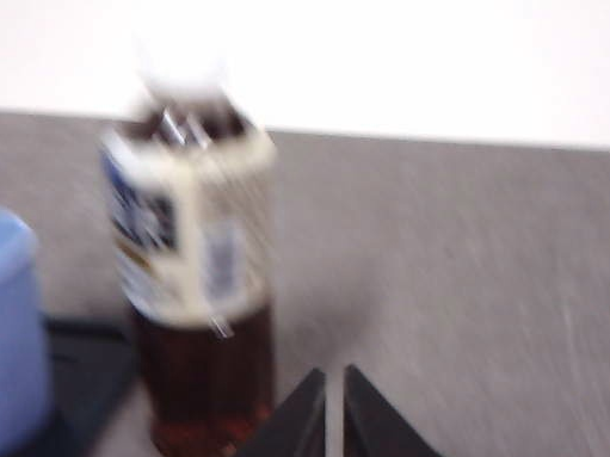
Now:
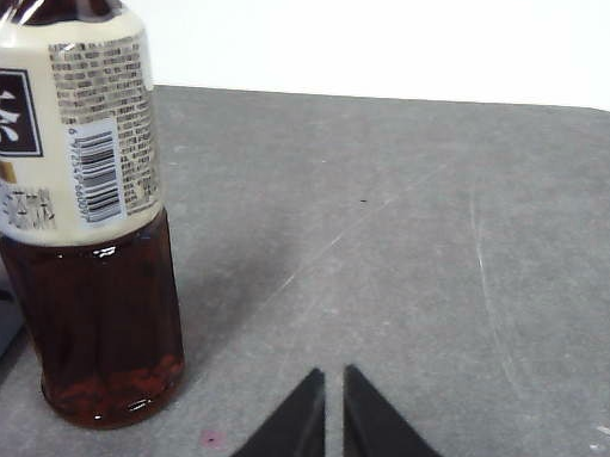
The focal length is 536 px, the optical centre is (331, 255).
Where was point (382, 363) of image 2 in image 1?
[462, 428]
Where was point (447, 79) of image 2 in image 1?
[538, 122]
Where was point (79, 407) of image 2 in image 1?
[182, 451]
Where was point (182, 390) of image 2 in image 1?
hidden
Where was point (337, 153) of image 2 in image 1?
[423, 200]
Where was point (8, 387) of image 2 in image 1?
[126, 424]
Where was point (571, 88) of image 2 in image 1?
out of view
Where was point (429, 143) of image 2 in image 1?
[517, 191]
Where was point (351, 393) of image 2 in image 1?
on the gripper
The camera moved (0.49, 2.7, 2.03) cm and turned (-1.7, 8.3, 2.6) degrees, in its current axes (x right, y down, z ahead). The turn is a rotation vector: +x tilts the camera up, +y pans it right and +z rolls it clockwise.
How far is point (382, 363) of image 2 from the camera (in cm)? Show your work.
In image 1: (462, 428)
Lens distortion: small
Without the rotation = (462, 428) rotated by (1.7, -8.3, -2.6) degrees = (388, 402)
Shift in y = 402 - 363 = 39 px
Pixels from centre = 402 - 255 = 147 px
Depth = (focal length × move down - pixels from centre × move ahead) / shift = (536 × 2.7 - 147 × 2.03) / 39 = (1447.2 - 298.41) / 39 = 1148.79 / 39 = 29.5 cm
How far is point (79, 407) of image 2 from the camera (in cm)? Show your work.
In image 1: (182, 451)
Lens distortion: small
Without the rotation = (182, 451) rotated by (1.7, -8.3, -2.6) degrees = (106, 451)
Shift in y = 451 - 407 = 44 px
Pixels from centre = 451 - 255 = 196 px
Depth = (focal length × move down - pixels from centre × move ahead) / shift = (536 × 2.7 - 196 × 2.03) / 44 = (1447.2 - 397.88) / 44 = 1049.32 / 44 = 23.8 cm
